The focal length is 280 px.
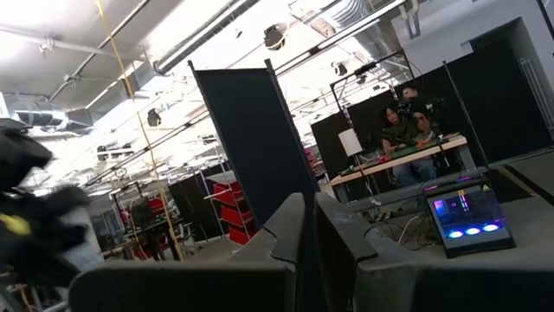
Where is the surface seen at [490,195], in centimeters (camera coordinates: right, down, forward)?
(163.6, 29.4, 217.1)

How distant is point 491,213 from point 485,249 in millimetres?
299

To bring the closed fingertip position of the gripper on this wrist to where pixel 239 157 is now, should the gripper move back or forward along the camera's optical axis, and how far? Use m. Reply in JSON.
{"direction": "forward", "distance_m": 1.265}

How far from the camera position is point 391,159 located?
250.3cm

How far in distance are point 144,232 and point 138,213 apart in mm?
317

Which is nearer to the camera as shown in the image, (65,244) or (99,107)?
(65,244)

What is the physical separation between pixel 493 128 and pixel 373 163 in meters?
2.592

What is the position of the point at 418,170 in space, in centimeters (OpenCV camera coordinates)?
(137.3, 12.5, 279.4)

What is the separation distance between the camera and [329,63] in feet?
14.442

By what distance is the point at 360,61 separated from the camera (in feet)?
14.286

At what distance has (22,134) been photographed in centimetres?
40.6

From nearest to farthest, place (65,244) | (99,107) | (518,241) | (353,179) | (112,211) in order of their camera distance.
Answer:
(65,244) < (518,241) < (353,179) < (99,107) < (112,211)

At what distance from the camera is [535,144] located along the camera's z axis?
3.932m

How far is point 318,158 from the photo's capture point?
424.1 cm

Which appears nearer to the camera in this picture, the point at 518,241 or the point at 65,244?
the point at 65,244

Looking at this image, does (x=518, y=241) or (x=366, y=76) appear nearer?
(x=518, y=241)

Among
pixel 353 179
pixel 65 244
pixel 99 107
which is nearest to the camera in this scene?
pixel 65 244

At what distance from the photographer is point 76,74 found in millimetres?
3064

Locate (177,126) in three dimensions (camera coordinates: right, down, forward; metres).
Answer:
(-1.732, -0.532, 4.707)

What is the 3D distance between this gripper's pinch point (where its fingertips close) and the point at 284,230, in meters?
0.037

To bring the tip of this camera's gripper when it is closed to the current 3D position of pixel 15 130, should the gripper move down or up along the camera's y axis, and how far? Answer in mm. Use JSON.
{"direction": "up", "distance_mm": 58}

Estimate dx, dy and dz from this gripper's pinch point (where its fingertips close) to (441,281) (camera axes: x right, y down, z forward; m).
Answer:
(0.011, -0.002, -0.072)

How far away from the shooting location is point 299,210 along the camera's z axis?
3.42 inches

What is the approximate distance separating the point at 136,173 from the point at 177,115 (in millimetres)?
1194

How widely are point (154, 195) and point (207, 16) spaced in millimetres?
2966

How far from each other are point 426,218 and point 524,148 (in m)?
2.392

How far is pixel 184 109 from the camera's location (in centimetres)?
457.6
